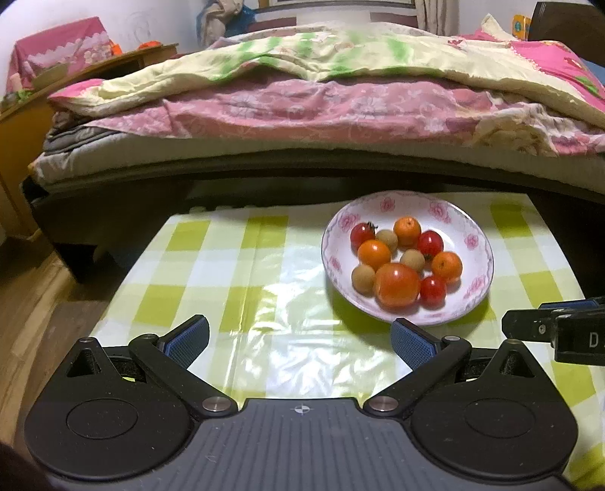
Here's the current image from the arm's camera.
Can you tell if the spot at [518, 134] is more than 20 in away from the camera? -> Nope
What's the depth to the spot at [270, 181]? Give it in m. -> 0.436
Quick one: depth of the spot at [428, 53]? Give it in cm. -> 32.7
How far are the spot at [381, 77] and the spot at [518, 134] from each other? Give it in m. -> 0.199
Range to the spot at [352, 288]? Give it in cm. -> 27.2
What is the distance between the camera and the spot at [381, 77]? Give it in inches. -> 12.5
